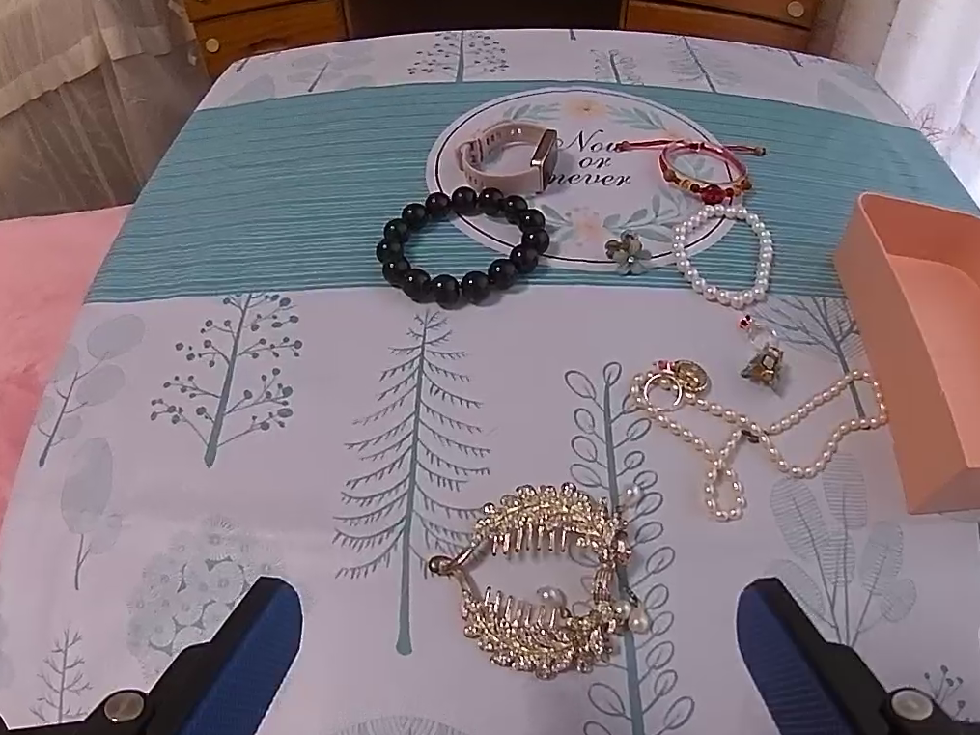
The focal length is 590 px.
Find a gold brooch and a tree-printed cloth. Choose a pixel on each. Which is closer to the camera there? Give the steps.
Gold brooch: pixel (544, 637), depth ≈ 21.3 cm
Tree-printed cloth: pixel (248, 410), depth ≈ 26.8 cm
Comparison: 21.3 < 26.8
Closer: gold brooch
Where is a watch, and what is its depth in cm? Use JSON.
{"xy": [474, 154], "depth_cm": 35.6}
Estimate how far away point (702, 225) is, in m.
0.33
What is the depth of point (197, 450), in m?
0.26
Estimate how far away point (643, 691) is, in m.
0.20
